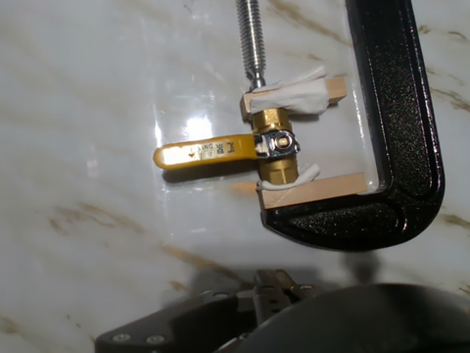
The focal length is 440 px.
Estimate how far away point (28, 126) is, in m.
0.35
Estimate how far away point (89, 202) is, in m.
0.35
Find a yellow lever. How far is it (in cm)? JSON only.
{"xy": [226, 148], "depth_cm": 28.5}
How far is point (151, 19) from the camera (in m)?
0.36
